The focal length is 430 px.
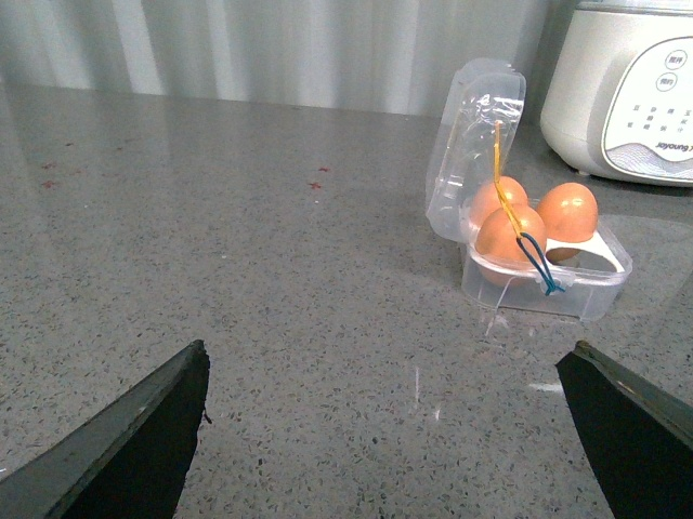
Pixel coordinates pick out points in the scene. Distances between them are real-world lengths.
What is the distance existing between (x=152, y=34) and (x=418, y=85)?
0.450 m

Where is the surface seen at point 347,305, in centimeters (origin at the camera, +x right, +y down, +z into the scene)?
(0.1, 2.5, 27.6)

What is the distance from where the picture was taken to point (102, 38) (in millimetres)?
721

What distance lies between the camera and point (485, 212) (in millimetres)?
296

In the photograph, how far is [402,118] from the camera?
713 mm

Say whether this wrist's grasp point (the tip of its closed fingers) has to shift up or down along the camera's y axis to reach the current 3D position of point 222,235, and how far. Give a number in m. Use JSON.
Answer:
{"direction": "up", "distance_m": 0.046}

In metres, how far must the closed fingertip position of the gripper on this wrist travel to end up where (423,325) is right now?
0.167

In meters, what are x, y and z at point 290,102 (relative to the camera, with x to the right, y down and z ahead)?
(-0.095, -0.284, 0.746)

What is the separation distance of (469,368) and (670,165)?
0.378 metres

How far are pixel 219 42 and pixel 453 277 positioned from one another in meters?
0.619

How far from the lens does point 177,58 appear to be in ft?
2.386

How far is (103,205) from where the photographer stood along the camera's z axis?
377 mm

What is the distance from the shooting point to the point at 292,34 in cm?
69.2

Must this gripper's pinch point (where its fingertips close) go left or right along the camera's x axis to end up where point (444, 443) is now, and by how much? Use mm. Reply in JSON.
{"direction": "right", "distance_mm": 36}

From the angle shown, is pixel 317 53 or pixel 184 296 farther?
pixel 317 53

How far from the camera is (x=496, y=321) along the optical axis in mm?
270

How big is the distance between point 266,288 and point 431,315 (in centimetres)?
10.8

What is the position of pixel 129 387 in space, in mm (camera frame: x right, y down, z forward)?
(-107, 60, 213)

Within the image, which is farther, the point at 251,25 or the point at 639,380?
the point at 251,25

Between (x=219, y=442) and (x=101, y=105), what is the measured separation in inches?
27.05

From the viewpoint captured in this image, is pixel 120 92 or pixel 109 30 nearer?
pixel 109 30

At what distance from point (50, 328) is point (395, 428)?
7.91 inches

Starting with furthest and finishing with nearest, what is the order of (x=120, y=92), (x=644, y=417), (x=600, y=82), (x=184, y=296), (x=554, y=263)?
(x=120, y=92) → (x=600, y=82) → (x=554, y=263) → (x=184, y=296) → (x=644, y=417)

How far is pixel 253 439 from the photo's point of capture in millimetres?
192

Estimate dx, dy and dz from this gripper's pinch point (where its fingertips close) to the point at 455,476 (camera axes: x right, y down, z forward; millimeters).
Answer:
(37, 68, 80)

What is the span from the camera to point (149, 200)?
0.390m

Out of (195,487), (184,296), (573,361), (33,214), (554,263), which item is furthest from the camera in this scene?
(33,214)
